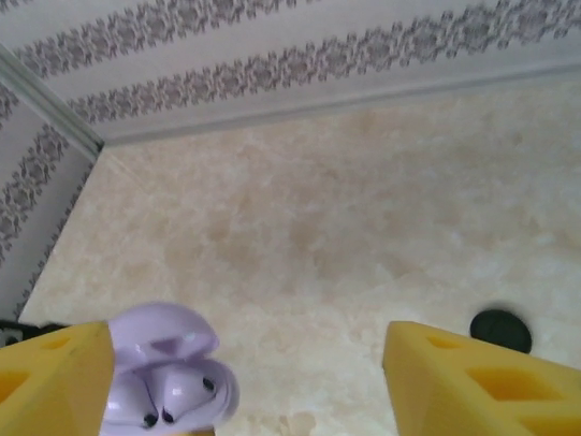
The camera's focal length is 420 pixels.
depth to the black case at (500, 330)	37.7 centimetres
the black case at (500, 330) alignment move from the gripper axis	Right by 23.0 centimetres, down by 21.1 centimetres
